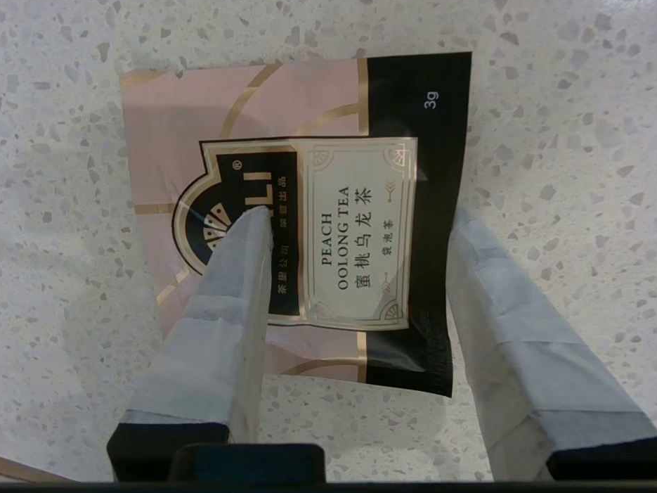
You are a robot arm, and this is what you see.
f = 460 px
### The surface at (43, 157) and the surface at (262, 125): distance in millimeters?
Best guess: 59 mm.

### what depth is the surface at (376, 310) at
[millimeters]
About 130 mm from the camera.

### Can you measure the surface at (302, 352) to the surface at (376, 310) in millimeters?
About 25 mm apart.

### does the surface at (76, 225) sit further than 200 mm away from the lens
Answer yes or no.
no

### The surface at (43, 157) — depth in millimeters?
Maybe 117 mm.

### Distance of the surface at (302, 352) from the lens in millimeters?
I'd say 134 mm.

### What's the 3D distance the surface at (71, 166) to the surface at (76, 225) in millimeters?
That's roughly 16 mm.

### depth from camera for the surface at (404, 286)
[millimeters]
It's about 127 mm away.

